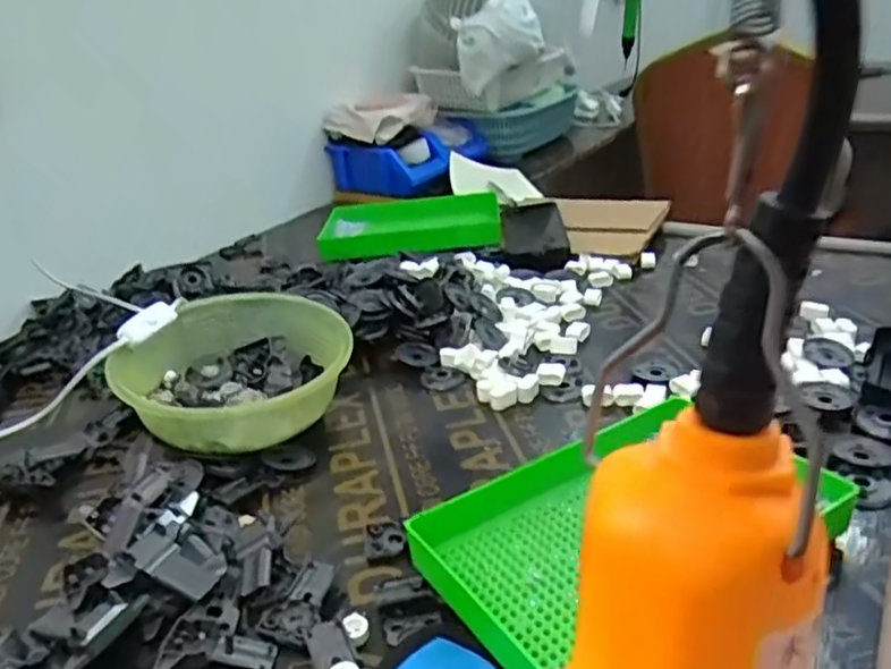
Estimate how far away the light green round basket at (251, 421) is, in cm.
64.0
